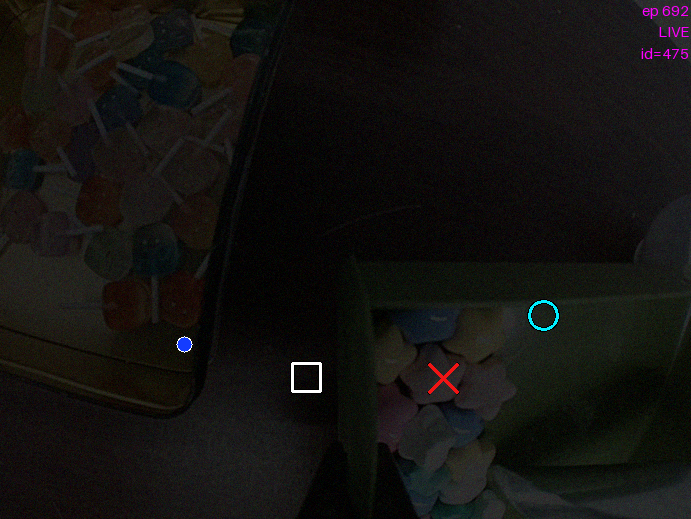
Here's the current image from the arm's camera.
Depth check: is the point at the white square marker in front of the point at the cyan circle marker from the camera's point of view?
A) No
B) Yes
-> A
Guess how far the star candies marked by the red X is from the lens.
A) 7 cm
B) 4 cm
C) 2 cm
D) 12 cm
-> D
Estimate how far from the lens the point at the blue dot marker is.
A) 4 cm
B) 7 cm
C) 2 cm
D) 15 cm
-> D
